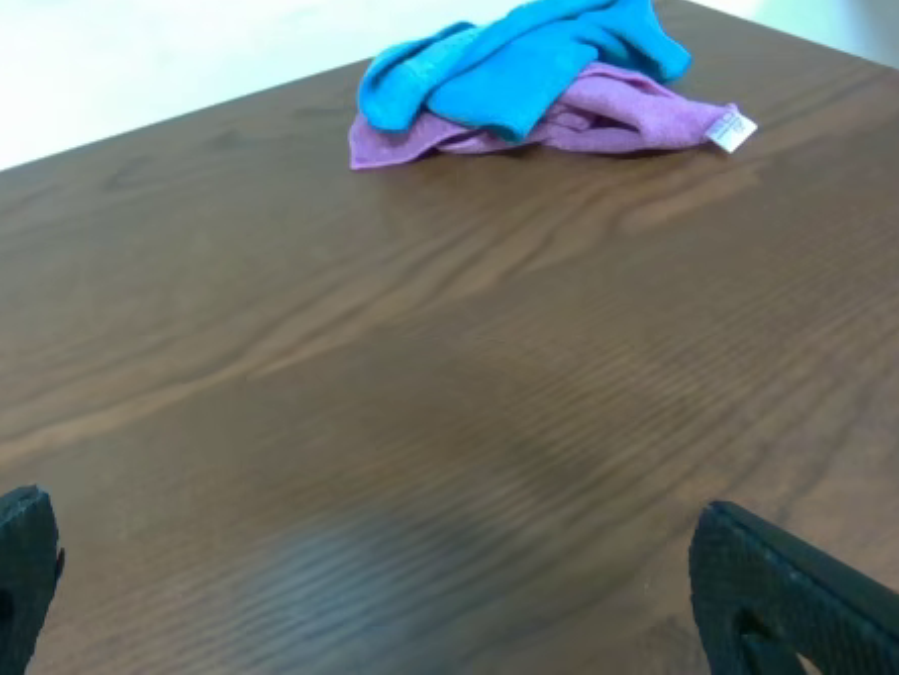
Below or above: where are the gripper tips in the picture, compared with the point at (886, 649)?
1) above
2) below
1) above
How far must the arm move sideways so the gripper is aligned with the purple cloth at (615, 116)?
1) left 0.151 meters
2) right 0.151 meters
2) right 0.151 meters
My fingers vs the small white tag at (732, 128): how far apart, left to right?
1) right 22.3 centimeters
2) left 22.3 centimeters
1) right 22.3 centimeters
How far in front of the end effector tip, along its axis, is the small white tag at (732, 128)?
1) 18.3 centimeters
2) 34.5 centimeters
2) 34.5 centimeters
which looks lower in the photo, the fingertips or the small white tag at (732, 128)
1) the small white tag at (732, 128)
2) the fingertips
2) the fingertips
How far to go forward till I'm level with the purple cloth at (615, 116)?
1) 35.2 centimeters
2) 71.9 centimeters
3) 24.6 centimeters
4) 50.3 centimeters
1) 35.2 centimeters
